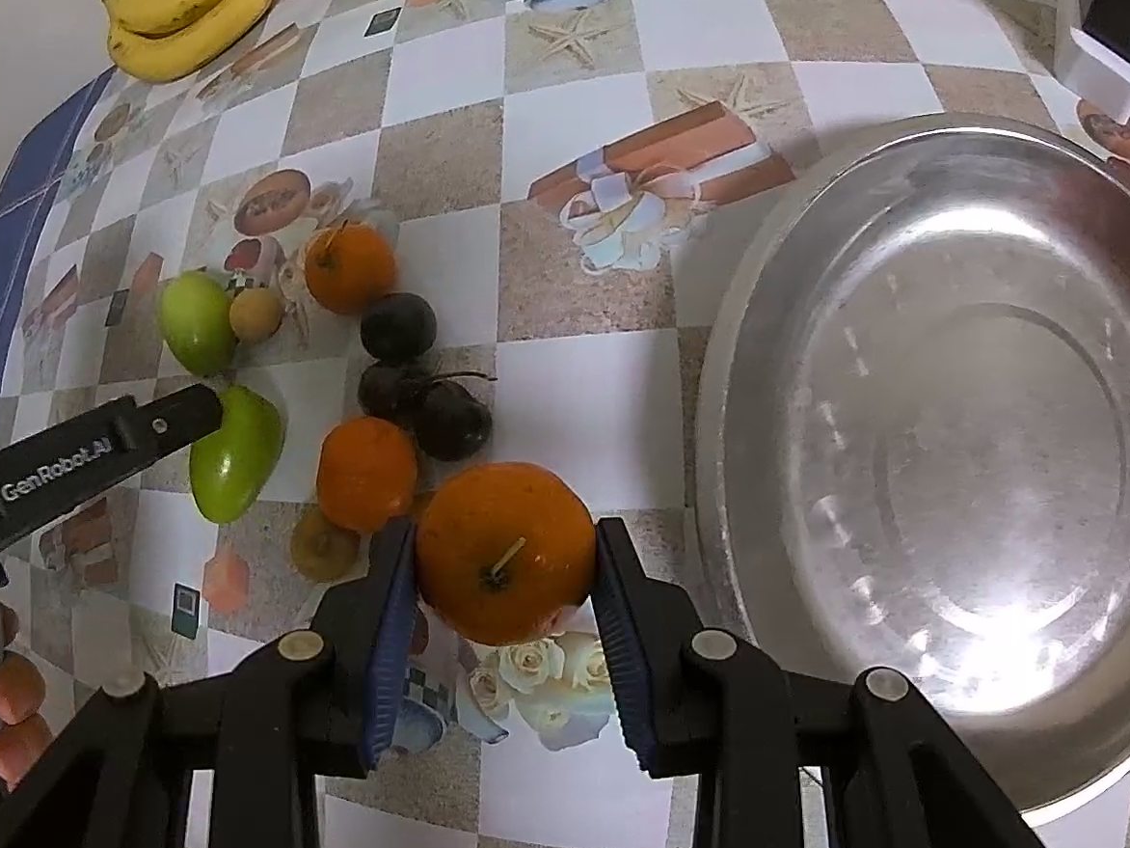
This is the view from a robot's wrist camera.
Input: Does the orange @ (503, 536) have a width smaller than 2cm?
Output: No.
Input: From the orange @ (503, 536), in which camera directions and by how much does the steel bowl @ (975, 441) lie? Left/right, up/down, forward/back please. Report lengths in centimetres.
Output: right 15.6, up 0.8, forward 4.4
